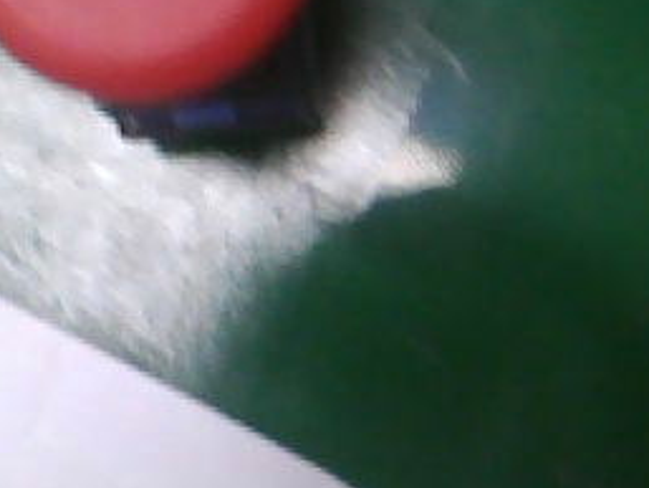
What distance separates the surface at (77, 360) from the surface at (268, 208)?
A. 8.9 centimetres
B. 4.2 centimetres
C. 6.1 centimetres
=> A
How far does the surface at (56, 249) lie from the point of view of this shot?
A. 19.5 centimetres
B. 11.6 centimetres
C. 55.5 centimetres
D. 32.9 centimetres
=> A
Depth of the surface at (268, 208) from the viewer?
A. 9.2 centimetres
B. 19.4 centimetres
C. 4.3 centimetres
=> B
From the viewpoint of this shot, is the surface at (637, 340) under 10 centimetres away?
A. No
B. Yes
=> A
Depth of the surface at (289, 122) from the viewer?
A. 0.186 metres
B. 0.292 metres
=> A
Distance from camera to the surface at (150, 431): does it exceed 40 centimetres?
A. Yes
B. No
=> B
